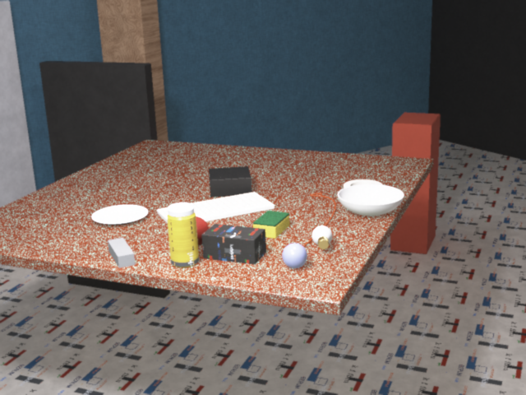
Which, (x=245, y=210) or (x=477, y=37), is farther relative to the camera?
(x=477, y=37)

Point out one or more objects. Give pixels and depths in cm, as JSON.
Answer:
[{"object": "block", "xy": [121, 253], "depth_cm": 172.5}, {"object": "box", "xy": [229, 181], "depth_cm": 217.6}]

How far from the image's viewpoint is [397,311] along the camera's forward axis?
3009 mm

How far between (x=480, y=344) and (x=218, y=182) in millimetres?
1246

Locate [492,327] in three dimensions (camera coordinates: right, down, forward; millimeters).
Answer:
(892, 503, 2858)

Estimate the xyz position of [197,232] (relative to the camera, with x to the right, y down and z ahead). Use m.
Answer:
(-0.158, 0.085, 1.782)

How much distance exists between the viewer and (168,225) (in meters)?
1.679

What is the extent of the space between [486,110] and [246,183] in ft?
11.399

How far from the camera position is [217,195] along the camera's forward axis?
218.6 centimetres

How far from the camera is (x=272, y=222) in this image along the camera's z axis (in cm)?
185.9

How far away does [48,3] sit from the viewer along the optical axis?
3844 mm

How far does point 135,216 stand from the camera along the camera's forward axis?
2043 millimetres

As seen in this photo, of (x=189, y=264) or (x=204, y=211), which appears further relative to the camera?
(x=204, y=211)

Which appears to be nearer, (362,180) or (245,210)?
(245,210)

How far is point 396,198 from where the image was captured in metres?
2.032

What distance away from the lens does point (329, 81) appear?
503.5 centimetres

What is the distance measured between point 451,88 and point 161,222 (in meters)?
3.908

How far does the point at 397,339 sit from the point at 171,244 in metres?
1.387
